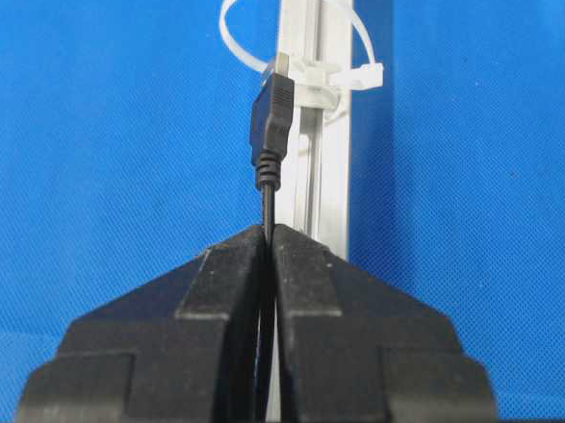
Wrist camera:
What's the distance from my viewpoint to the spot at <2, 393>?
20.7 centimetres

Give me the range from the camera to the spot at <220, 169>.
24.8 centimetres

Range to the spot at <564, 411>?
21.3 centimetres

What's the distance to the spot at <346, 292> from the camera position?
10.3 centimetres

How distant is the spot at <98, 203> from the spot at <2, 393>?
7.5 centimetres

